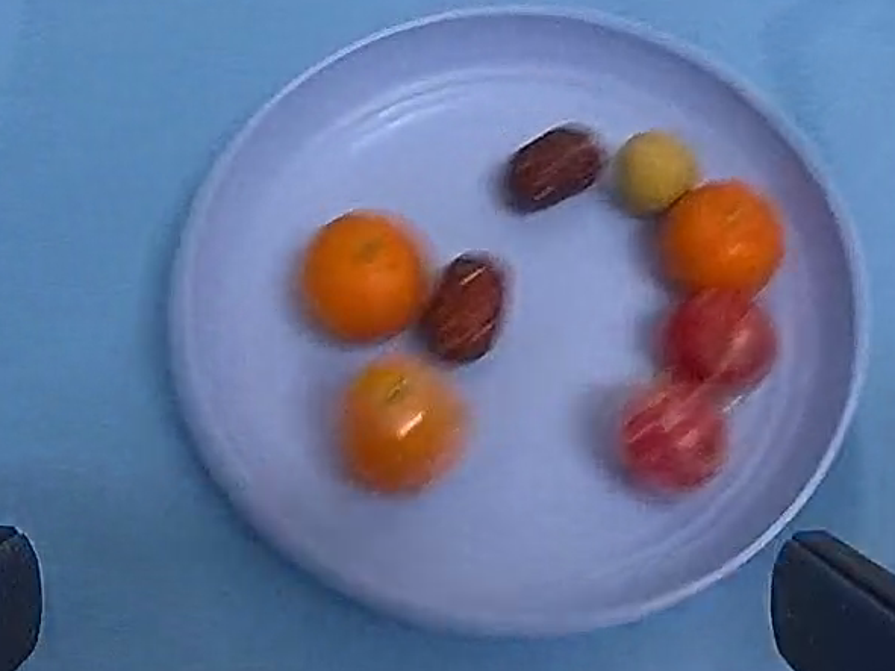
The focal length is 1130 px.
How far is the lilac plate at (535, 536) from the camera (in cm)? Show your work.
Real size ≈ 20.6 cm
Opposite edges: (171, 322), (865, 322)
Apparent size = 865 − 171 = 694 px
Depth = focal length × real size / apparent size = 1130 × 20.6 / 694 = 33.5 cm
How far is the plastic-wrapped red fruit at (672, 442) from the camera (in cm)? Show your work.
Real size ≈ 3.2 cm
Opposite edges: (672, 377), (672, 493)
Apparent size = 493 − 377 = 116 px
Depth = focal length × real size / apparent size = 1130 × 3.2 / 116 = 31.2 cm
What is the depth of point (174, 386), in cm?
34.3
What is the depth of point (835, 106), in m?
0.38
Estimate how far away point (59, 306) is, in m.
0.36
